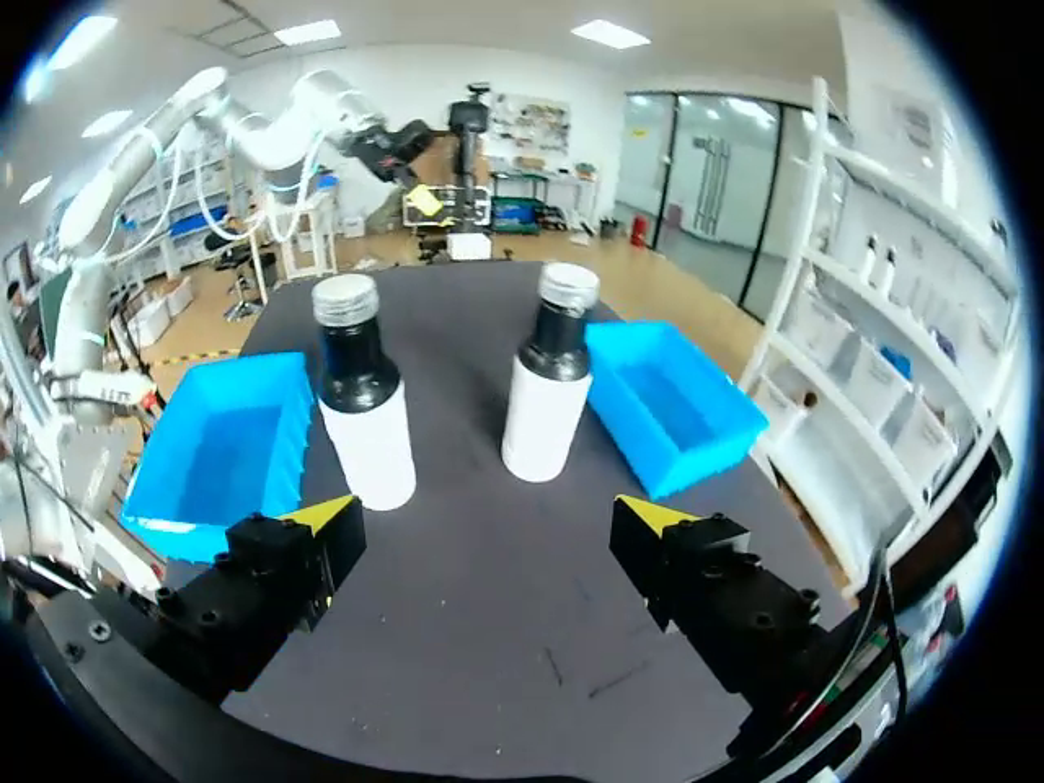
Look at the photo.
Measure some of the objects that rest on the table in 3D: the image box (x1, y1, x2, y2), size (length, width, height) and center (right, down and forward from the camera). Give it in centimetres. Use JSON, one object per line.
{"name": "black and white bottle", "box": [312, 274, 416, 511], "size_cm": [5.0, 4.9, 19.7], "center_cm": [-11.0, 2.6, 22.8]}

